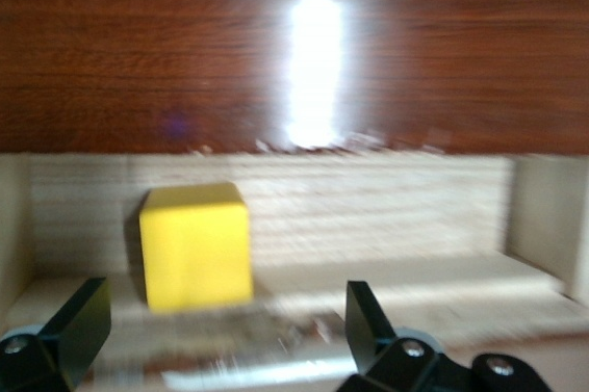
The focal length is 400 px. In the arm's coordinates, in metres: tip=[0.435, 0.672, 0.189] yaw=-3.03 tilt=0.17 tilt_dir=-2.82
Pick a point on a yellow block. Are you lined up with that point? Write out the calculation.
Yellow block: at (195, 243)
Where the gripper would land: (225, 264)
Offset right in the image ≈ -0.015 m
Offset up in the image ≈ 0.012 m
Image right, in the arm's axes = (cos(yaw), sin(yaw)) = (cos(-3.03), sin(-3.03)) = (-0.994, -0.111)
Image up, in the arm's axes = (-sin(yaw), cos(yaw)) = (0.111, -0.994)
Move = offset right * image right + offset up * image up = -0.015 * (-0.994, -0.111) + 0.012 * (0.111, -0.994) = (0.016, -0.010) m
Target = tip + move = (0.435, 0.672) + (0.016, -0.010) = (0.451, 0.662) m
Distance to move = sqrt(0.016^2 + (-0.010)^2) = 0.019 m
Lined up (within 0.02 m)? 0.019 < 0.02, so yes
